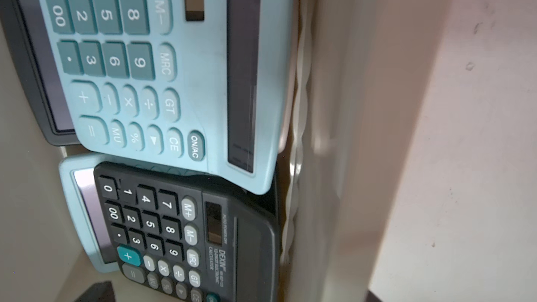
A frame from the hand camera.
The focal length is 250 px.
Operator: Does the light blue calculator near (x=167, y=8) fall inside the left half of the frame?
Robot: Yes
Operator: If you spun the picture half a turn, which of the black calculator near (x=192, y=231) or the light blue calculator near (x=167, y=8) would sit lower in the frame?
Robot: The light blue calculator
